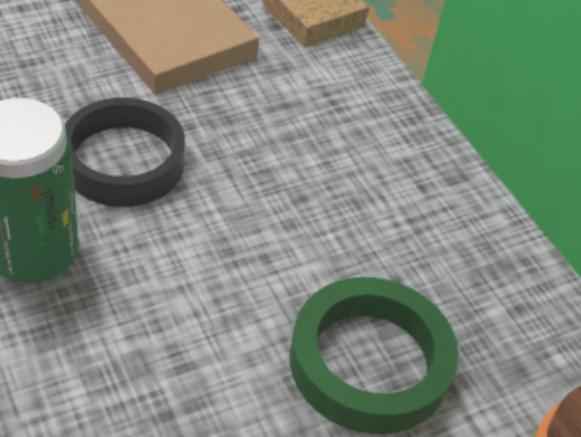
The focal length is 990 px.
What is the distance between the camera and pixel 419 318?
2.148ft

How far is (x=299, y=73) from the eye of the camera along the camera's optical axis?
84.0 centimetres

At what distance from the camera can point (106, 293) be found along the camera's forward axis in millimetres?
666

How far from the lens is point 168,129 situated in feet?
2.470

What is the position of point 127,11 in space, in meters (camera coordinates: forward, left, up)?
(0.836, 0.137, 0.175)

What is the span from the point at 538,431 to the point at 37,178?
1.048 ft

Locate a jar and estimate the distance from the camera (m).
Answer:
(24, 189), 0.592 m

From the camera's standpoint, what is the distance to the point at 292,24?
0.866 metres

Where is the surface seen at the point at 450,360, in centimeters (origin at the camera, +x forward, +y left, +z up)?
(63.2, -10.1, -9.0)

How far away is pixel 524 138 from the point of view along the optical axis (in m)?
1.229

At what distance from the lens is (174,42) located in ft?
2.675

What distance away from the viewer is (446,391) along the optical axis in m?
0.628
